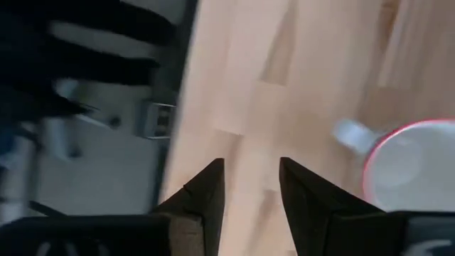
the white handle left or right of hand	right
end effector tip to the mug distance	0.215m
